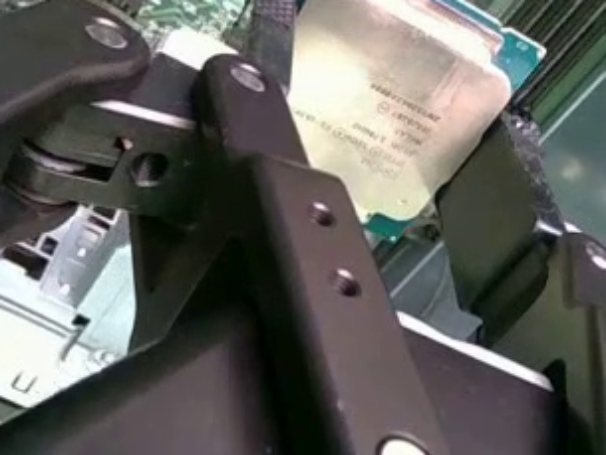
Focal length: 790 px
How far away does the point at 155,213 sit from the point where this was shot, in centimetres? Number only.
11

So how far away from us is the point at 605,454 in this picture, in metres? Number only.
0.08

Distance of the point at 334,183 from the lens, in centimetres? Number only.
9

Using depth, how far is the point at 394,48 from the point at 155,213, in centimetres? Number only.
6

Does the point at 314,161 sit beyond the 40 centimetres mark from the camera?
No.

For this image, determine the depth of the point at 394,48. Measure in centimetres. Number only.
14

